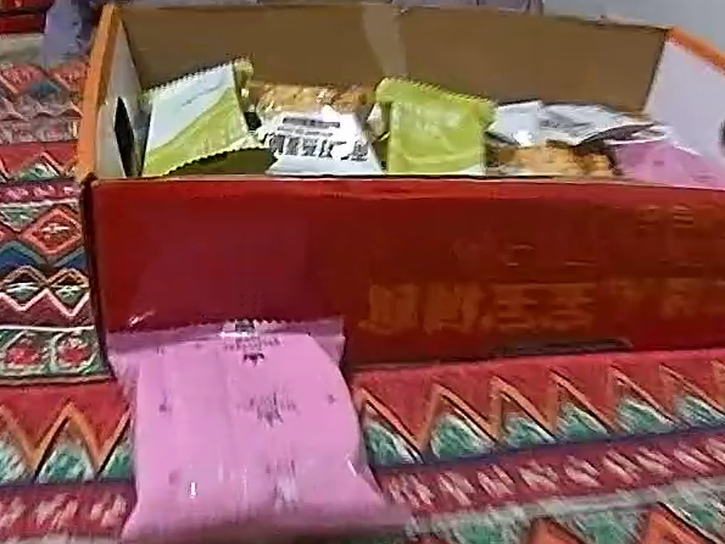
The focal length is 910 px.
(1) Point to a red cardboard box.
Solution: column 509, row 270
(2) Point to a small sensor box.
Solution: small sensor box not found
